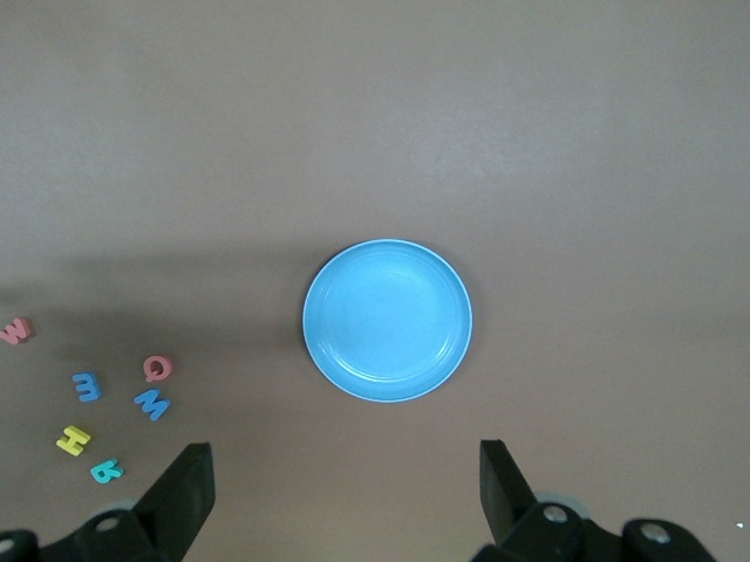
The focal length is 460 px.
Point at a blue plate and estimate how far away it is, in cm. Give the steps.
Pixel: (387, 316)
Edge pixels: (302, 320), (471, 320)
Apparent span = 471 - 302 = 169 px
Actual span ≈ 19.8 cm
Depth = focal length · actual span / apparent span = 460 · 19.8 / 169 = 53.9 cm
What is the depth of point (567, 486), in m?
0.591
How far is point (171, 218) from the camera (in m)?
0.536
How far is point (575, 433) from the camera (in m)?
0.577
